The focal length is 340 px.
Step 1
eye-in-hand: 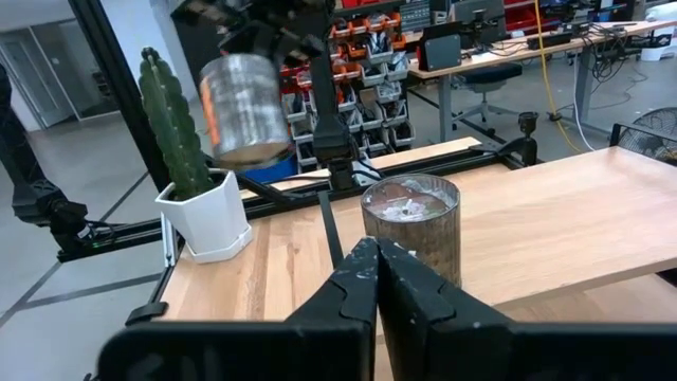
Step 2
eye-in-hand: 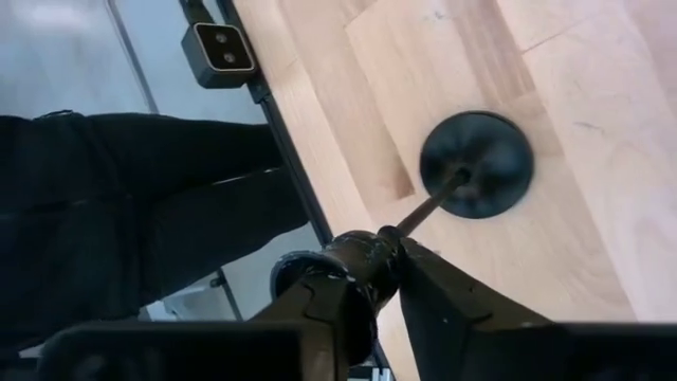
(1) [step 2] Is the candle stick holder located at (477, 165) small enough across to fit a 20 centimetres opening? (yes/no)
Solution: yes
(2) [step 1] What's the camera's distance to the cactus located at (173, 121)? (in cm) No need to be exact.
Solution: 56 centimetres
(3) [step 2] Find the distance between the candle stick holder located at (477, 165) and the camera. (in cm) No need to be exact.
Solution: 20 centimetres
